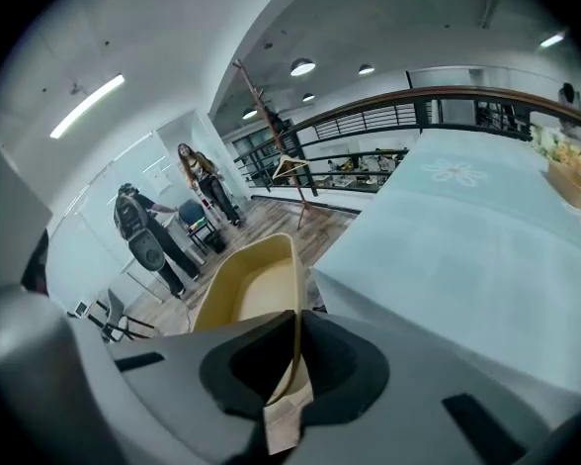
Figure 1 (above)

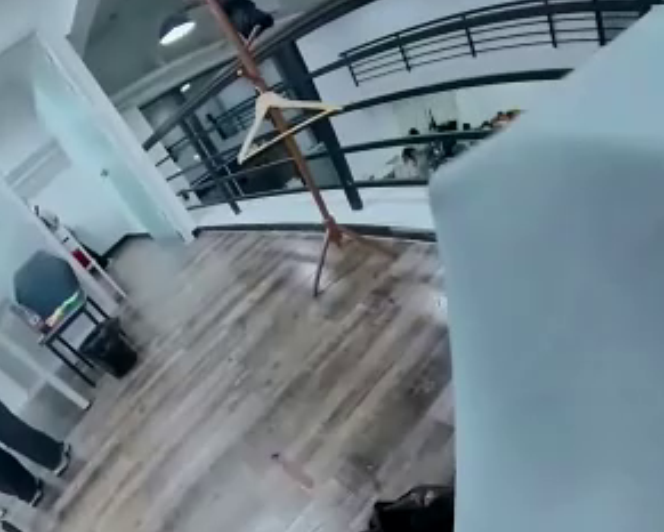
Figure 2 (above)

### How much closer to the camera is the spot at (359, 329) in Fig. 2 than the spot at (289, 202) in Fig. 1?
1.16 m

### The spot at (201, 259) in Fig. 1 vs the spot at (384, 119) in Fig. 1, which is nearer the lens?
the spot at (201, 259) in Fig. 1

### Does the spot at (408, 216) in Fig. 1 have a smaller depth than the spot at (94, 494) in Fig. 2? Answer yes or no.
yes

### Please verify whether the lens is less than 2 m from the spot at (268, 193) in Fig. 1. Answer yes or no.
no

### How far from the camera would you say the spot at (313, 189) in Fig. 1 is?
1.88 m

